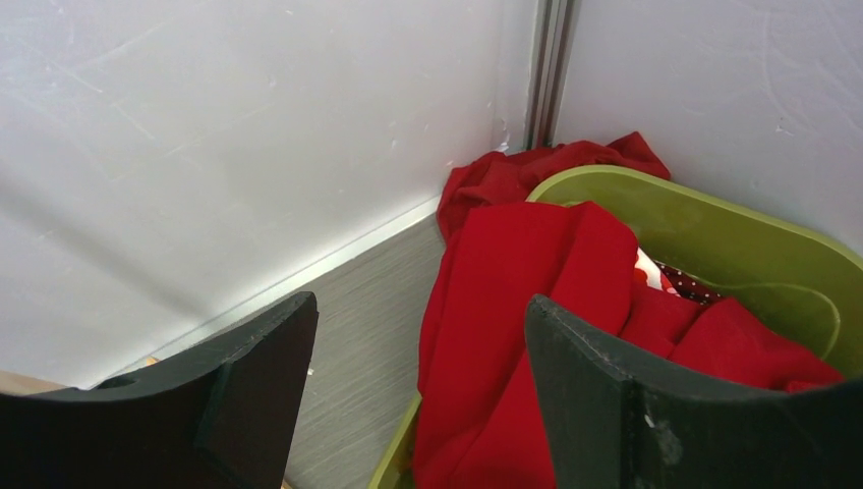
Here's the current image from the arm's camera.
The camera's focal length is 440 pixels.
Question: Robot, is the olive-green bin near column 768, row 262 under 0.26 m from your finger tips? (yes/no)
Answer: no

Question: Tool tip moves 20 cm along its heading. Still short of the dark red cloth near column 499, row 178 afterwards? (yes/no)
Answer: yes

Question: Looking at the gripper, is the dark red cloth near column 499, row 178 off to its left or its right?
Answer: right

